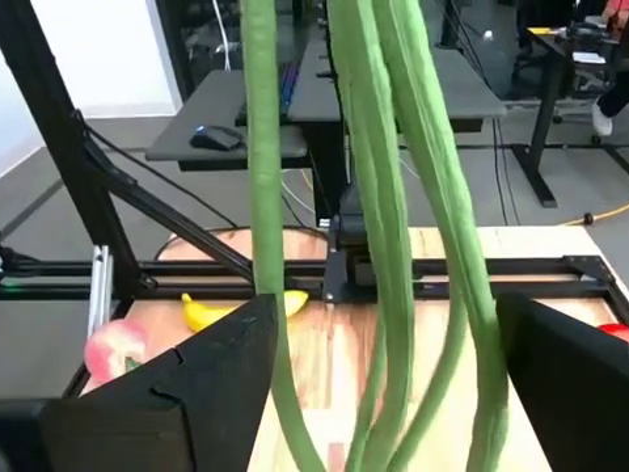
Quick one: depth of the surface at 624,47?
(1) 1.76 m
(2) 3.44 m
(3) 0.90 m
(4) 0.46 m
(1)
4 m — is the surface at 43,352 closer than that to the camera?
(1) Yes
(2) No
(1)
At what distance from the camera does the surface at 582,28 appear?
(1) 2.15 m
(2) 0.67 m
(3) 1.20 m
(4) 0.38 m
(1)
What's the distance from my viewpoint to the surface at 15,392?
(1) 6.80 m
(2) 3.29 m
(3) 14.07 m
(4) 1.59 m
(4)
